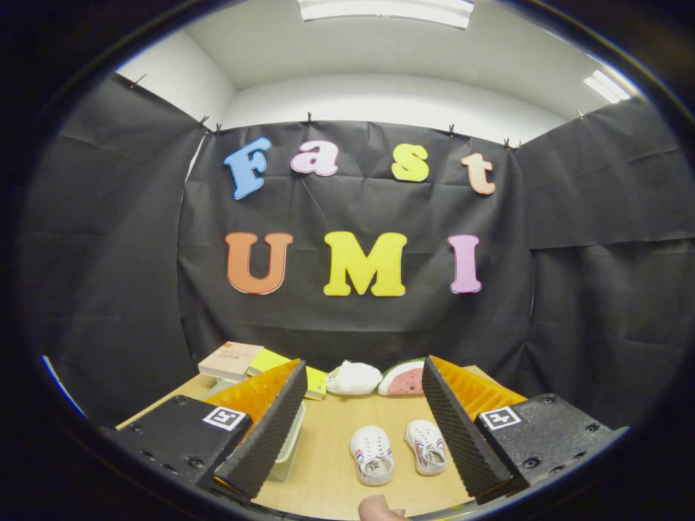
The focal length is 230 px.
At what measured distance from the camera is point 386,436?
37.4 cm

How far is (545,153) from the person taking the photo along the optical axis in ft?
2.31

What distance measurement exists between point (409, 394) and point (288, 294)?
61.5cm

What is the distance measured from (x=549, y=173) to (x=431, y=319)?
999 millimetres

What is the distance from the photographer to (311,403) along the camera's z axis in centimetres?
55.9

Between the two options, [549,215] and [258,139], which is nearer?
[549,215]

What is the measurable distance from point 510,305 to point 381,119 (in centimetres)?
121.9

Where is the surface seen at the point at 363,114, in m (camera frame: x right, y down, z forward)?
(0.059, -0.861, 0.970)

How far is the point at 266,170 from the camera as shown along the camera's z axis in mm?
935

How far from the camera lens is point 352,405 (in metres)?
0.56

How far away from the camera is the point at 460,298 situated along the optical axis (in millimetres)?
883

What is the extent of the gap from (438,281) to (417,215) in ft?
1.06

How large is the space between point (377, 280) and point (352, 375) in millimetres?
420

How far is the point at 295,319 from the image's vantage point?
0.88 meters

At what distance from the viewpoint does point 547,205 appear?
2.490 feet

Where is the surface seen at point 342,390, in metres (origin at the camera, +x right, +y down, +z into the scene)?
(-0.023, 0.456, 0.612)

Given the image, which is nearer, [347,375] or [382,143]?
[347,375]

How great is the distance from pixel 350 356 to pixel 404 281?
40.9 centimetres

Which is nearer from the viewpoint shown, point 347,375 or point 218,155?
point 347,375

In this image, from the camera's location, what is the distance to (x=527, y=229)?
89.0 centimetres

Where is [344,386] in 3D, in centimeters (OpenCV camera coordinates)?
(-1.8, 44.1, 61.6)
